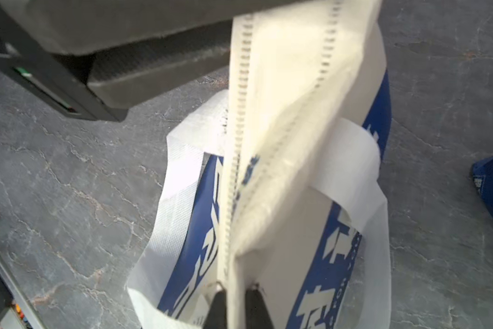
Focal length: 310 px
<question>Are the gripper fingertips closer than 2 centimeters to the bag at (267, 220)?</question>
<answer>No.</answer>
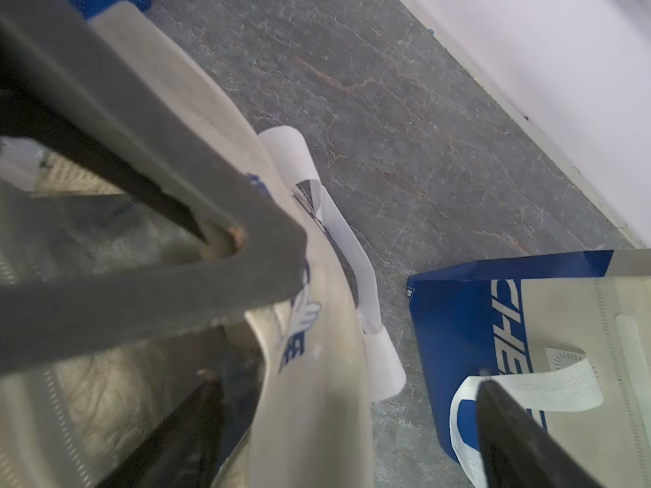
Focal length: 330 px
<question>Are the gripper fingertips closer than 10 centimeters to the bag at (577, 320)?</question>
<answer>No.</answer>
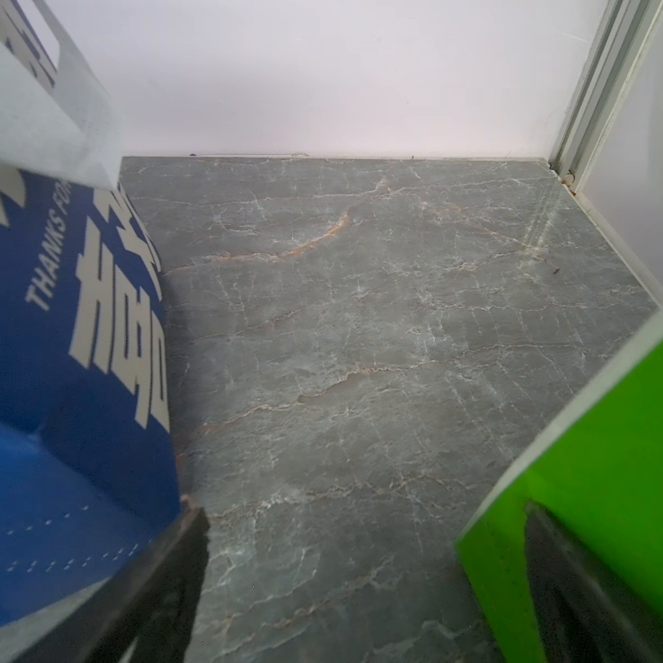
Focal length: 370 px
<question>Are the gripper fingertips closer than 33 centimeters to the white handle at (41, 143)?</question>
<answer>Yes.</answer>
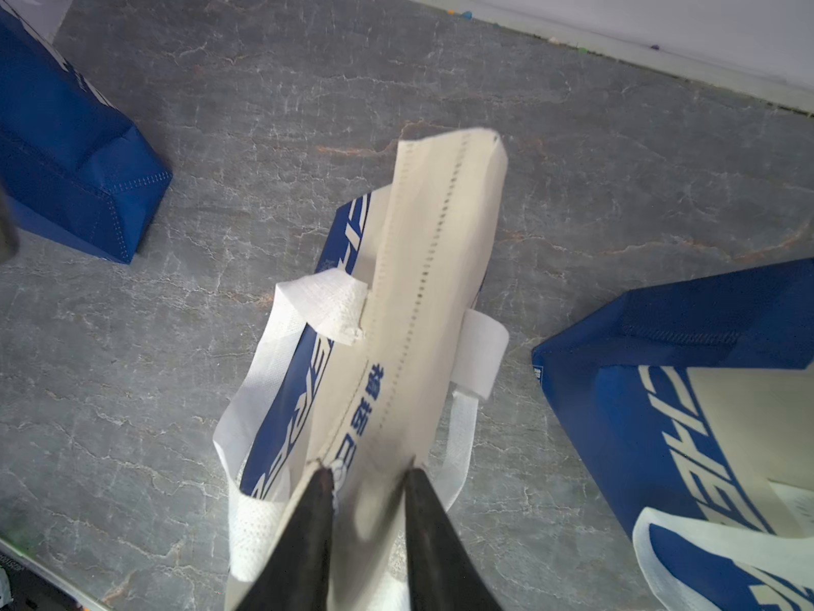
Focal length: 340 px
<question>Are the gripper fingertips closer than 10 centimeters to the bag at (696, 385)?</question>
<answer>No.</answer>
